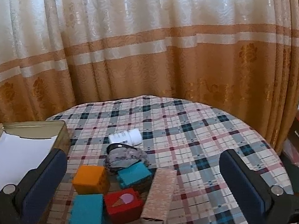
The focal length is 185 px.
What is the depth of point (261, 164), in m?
0.226
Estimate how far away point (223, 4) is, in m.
0.519
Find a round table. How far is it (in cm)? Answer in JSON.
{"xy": [215, 145], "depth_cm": 29.9}
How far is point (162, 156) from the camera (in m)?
0.303
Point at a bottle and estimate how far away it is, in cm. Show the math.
Position in the image: (126, 137)
Edge pixels: (109, 134), (142, 138)
Span in pixels = sqrt((142 - 109)**2 + (138 - 134)**2) = 33 px
Real span ~ 6.0 cm
Depth = focal length * real span / span in pixels = 185 * 6.0 / 33 = 33.6 cm
